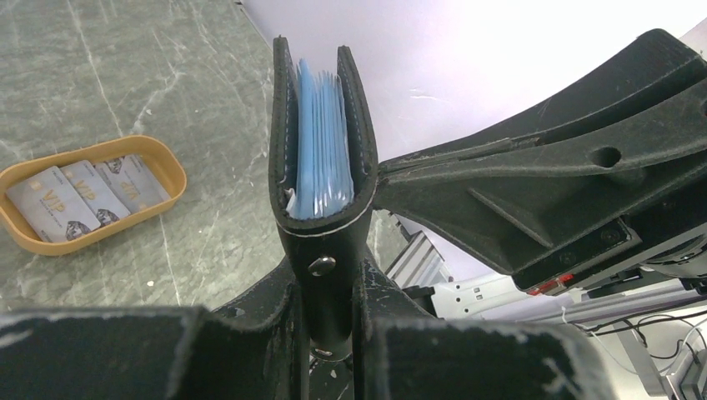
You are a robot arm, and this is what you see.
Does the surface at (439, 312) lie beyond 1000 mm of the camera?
No.
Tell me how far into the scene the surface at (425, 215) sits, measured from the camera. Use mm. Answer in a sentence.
Along the camera's viewing axis, the surface at (425, 215) is 145 mm out.
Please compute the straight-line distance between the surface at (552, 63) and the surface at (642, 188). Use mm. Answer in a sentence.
distance from the surface at (552, 63) to the surface at (642, 188) is roughly 565 mm
